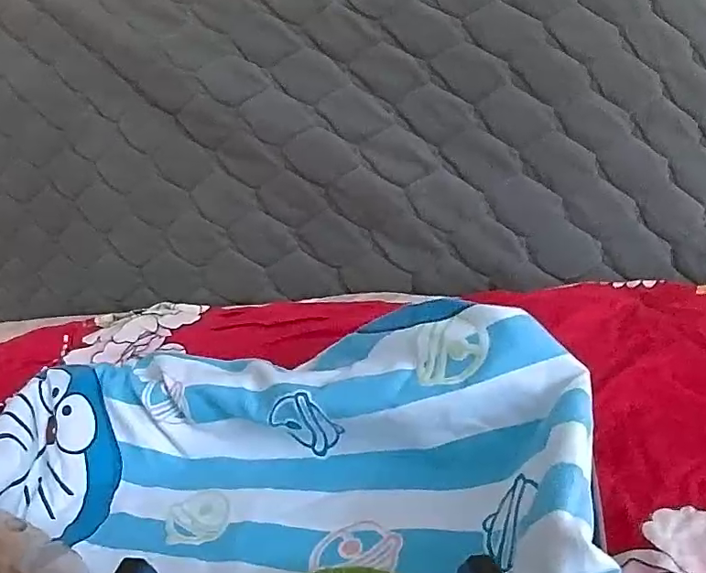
camera to the spot at pixel (654, 264) longer than camera to the spot at pixel (62, 300)? Reply YES or NO.
NO
distance the spot at pixel (340, 105) and the spot at pixel (62, 300)
A rough figure will do. Write numbers in words.
thirty-six centimetres
How far is the spot at pixel (347, 266) from where the picture was taken? A rough figure will do. Write numbers in words.
fifty centimetres
What's the distance from my viewpoint to the spot at pixel (653, 38)? A rough figure will do. Write numbers in words.
forty centimetres
Give me the depth of the spot at pixel (286, 247). A rough figure will do. Write numbers in words.
fifty centimetres
If I'm looking through this camera, how far away is the spot at pixel (495, 97)? A rough figure will do. Write numbers in words.
forty-four centimetres
How far into the scene is the spot at pixel (340, 105), counting from the camera? A rough figure will do. Write numbers in words.
forty-six centimetres
